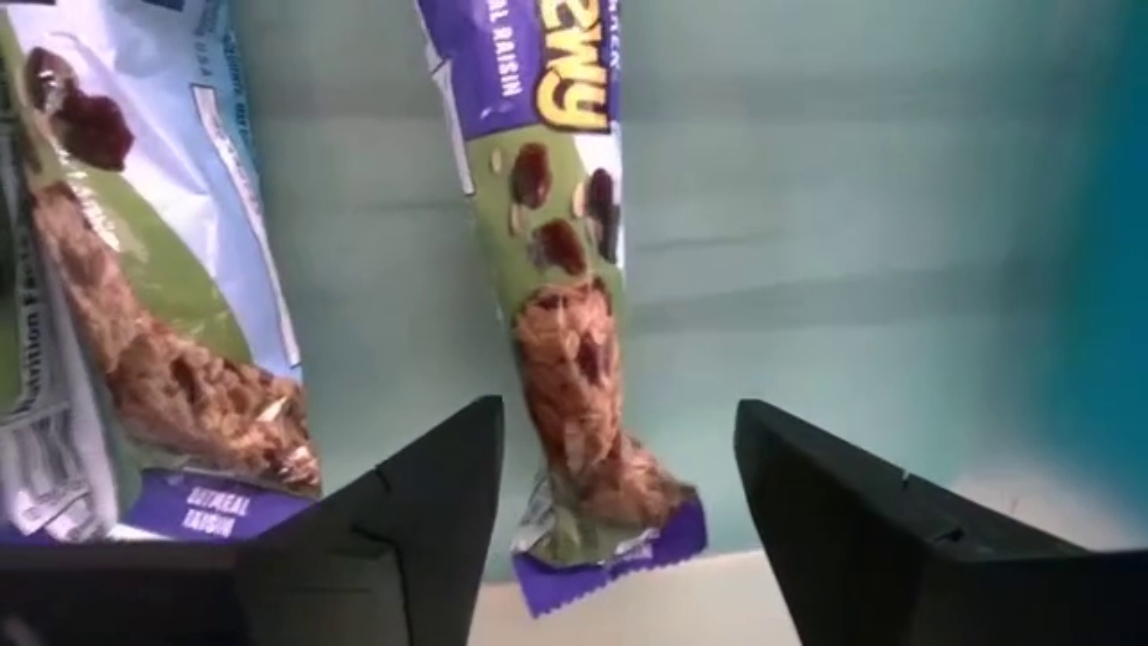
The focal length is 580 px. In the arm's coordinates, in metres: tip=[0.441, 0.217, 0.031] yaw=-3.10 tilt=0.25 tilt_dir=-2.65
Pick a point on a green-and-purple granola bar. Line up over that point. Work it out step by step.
Green-and-purple granola bar: at (565, 341)
Where the gripper would land: (632, 428)
Error right in the image: about -0.013 m
Error up in the image: about 0.018 m
Image right, in the arm's axes = (cos(yaw), sin(yaw)) = (cos(-3.10), sin(-3.10)) = (-0.999, -0.042)
Image up, in the arm's axes = (-sin(yaw), cos(yaw)) = (0.042, -0.999)
Move = error right * image right + error up * image up = -0.013 * (-0.999, -0.042) + 0.018 * (0.042, -0.999) = (0.014, -0.017) m
Target = tip + move = (0.441, 0.217) + (0.014, -0.017) = (0.455, 0.200) m
Distance to move = sqrt(0.014^2 + (-0.017)^2) = 0.022 m
Lined up to begin with (within 0.02 m)? 0.022 >= 0.02, so no
